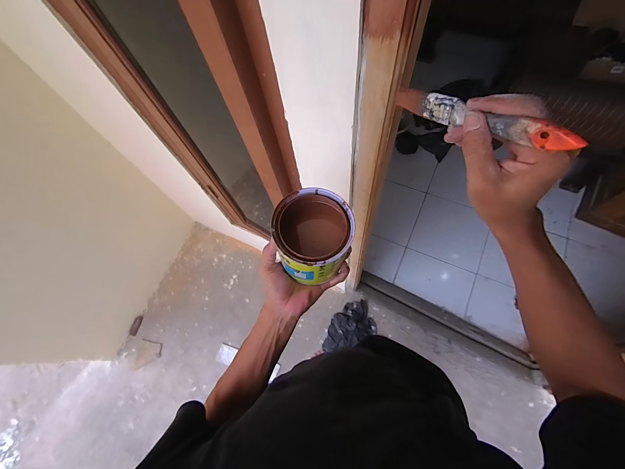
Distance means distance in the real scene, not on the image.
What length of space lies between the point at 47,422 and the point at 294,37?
74.87 inches

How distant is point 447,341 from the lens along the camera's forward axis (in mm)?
1261

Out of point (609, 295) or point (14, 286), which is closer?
point (14, 286)

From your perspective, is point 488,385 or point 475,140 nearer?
point 475,140

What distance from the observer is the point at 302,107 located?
41.7 cm

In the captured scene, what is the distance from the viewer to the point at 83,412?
1.32 m

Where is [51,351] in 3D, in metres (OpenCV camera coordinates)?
(-1.139, 0.511, 1.222)

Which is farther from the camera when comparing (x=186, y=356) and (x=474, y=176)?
(x=186, y=356)

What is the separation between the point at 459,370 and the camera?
117.7 centimetres

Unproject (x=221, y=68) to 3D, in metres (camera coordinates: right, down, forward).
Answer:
(-0.126, -0.229, 0.386)

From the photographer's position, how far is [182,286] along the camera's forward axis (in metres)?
1.52

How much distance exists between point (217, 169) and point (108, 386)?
122.0 cm

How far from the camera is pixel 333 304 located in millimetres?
1354

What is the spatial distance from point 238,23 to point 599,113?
1681 mm

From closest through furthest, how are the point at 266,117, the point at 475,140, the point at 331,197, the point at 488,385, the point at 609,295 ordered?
1. the point at 475,140
2. the point at 331,197
3. the point at 266,117
4. the point at 488,385
5. the point at 609,295

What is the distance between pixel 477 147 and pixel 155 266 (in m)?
1.77

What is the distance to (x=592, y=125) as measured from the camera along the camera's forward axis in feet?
4.25

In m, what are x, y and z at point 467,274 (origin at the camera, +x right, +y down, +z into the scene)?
(0.804, 0.208, 1.455)

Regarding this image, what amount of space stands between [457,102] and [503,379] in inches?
55.87

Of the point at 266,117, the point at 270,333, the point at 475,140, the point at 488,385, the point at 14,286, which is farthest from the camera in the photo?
the point at 488,385

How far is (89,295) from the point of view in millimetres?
1321

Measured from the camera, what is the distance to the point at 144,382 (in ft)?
4.72

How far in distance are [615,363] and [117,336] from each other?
1.85 meters
